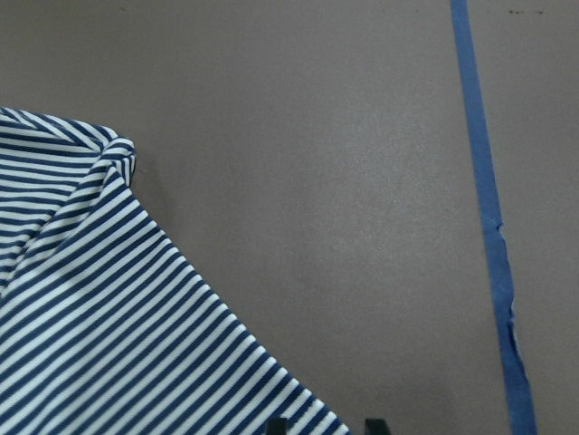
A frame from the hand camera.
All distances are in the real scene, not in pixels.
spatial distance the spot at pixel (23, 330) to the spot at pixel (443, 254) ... 18.7 cm.
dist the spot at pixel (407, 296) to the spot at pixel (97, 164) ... 15.9 cm.
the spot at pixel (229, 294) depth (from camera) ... 19.0 cm.
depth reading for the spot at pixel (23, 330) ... 17.5 cm.
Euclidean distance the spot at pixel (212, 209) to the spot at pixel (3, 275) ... 9.7 cm.
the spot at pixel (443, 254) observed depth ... 19.5 cm.
